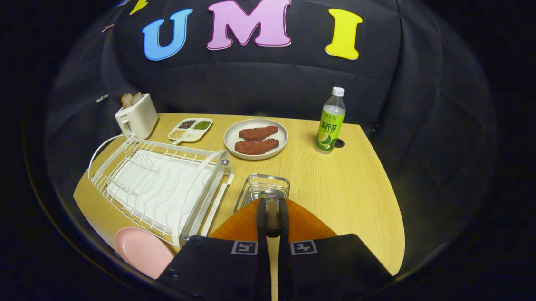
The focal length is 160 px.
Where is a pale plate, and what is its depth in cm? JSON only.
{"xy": [231, 140], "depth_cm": 47.4}
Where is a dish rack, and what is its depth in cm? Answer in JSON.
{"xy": [156, 185], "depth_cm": 29.3}
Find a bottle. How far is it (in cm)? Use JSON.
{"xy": [331, 121], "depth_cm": 36.8}
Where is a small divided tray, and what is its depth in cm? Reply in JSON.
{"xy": [190, 129], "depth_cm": 50.9}
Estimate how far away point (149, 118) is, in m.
0.490
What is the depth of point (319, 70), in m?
0.556
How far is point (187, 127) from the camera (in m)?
0.521
